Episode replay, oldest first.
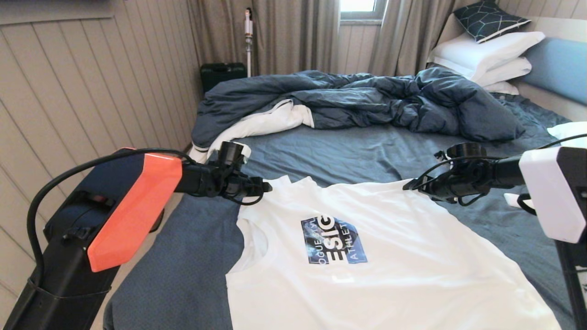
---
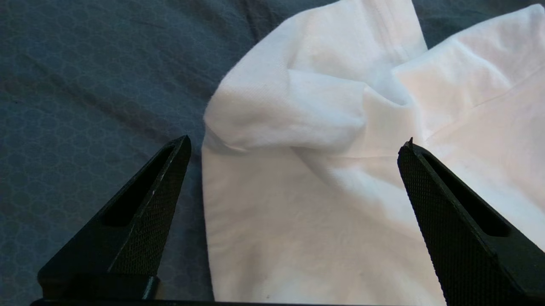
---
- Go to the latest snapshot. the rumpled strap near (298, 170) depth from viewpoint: 134 mm
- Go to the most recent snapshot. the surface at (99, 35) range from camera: 139 mm
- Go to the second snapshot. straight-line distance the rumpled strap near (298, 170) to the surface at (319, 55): 60 mm
